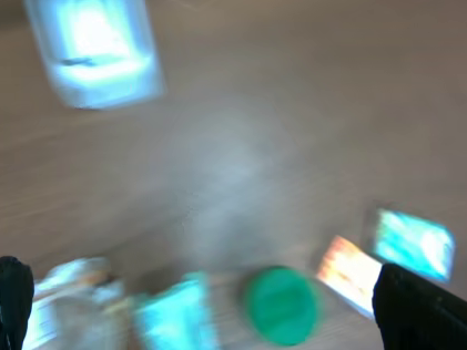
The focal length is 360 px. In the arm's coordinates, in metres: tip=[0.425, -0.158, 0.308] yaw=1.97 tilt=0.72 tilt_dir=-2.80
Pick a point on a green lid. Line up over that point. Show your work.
Green lid: pixel (283, 301)
Spot straight below the gripper: (185, 255)
Error right in the image ~ 0.085 m
Error up in the image ~ -0.038 m
Image right, in the arm's axes = (cos(yaw), sin(yaw)) = (cos(1.97), sin(1.97)) = (-0.389, 0.921)
Image up, in the arm's axes = (-sin(yaw), cos(yaw)) = (-0.921, -0.389)
Move = error right * image right + error up * image up = 0.085 * (-0.389, 0.921) + (-0.038) * (-0.921, -0.389) = (0.002, 0.093) m
Target = tip + move = (0.425, -0.158) + (0.002, 0.093) = (0.427, -0.065) m
Distance to move = sqrt(0.002**2 + 0.093**2) = 0.093 m
Lined up before moving (within 0.02 m)? 0.093 >= 0.02, so no
